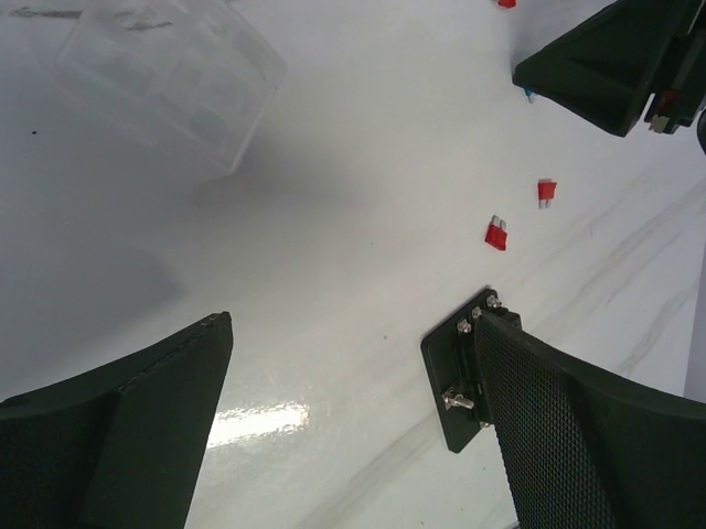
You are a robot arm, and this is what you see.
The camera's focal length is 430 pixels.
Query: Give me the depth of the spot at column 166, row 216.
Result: 15.6cm
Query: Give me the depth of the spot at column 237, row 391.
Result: 18.1cm
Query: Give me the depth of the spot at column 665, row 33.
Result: 20.2cm
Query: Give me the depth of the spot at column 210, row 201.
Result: 16.5cm
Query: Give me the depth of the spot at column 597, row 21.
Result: 22.4cm
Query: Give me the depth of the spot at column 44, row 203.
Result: 13.4cm
